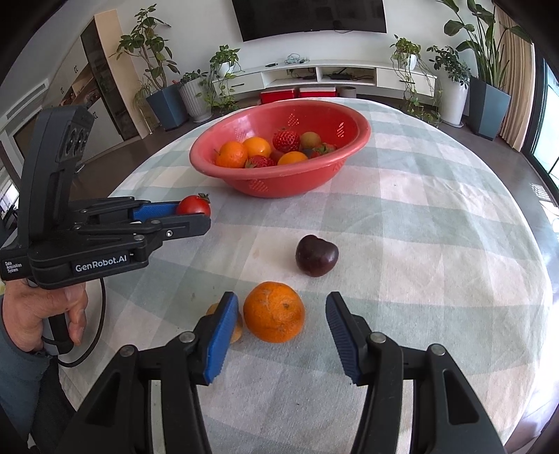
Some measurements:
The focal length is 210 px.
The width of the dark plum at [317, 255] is 2.9 centimeters.
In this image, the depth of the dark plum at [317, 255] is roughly 14.2 centimeters.
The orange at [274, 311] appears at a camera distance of 11.7 centimeters.
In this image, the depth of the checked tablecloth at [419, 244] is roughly 15.1 centimeters.
